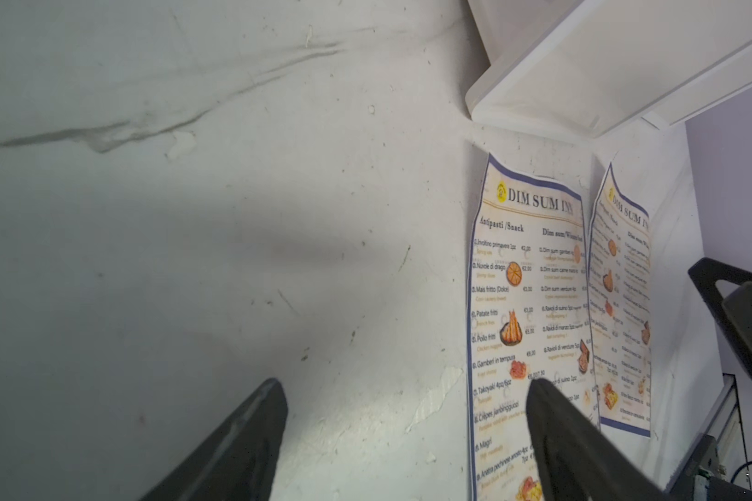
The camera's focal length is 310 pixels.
Operator: Tell me how far the end effector's fingertips are from the menus at (619, 264). (in centimeters)
Robot: ~28.4 cm
Operator: Please find the distance between the menu at (536, 331) and the gripper's fingertips. (in centimeters)
Robot: ~13.8 cm
